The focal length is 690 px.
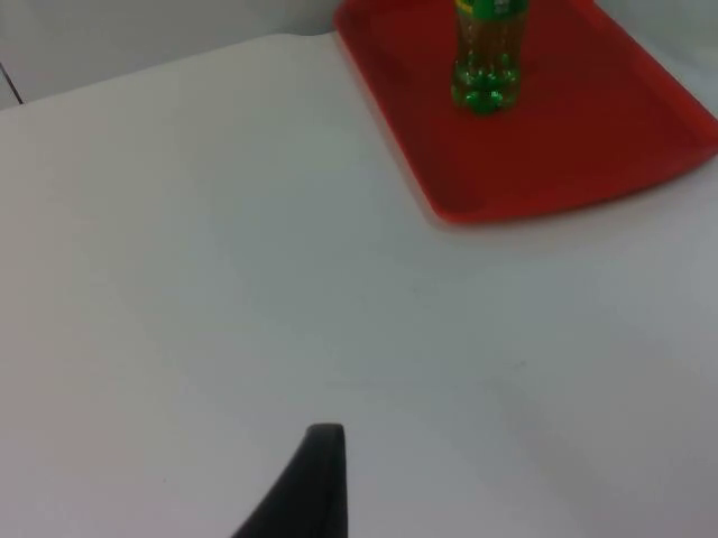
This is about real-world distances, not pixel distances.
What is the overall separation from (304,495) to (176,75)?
2.235 ft

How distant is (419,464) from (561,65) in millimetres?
432

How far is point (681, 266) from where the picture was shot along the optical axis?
50.3 centimetres

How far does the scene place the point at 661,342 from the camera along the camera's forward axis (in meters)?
0.463

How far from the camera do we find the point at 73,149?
63.7 centimetres

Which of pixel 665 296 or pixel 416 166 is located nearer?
pixel 665 296

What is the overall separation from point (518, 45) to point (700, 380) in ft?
1.027

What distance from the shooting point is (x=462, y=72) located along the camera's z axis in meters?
0.606

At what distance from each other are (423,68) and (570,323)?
0.322m

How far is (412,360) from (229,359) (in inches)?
4.98

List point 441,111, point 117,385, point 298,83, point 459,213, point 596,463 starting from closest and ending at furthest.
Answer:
point 596,463, point 117,385, point 459,213, point 441,111, point 298,83

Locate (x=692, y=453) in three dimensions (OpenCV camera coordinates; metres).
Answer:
(0.196, 0.102, 0.413)

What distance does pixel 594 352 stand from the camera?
46.1 cm

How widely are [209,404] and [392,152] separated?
27.6cm

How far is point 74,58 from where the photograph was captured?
0.671 meters

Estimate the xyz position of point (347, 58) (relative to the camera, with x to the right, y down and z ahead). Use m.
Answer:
(-0.016, -0.227, 0.702)

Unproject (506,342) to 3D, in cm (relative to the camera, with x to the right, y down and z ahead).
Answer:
(9.8, 4.2, 47.1)

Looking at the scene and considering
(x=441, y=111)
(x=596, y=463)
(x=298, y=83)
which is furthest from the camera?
(x=298, y=83)

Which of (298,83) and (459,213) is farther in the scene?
(298,83)

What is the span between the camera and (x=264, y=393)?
45.8cm

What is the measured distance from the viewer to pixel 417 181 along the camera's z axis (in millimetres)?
555

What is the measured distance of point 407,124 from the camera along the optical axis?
0.622m

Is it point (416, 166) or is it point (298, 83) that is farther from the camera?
point (298, 83)
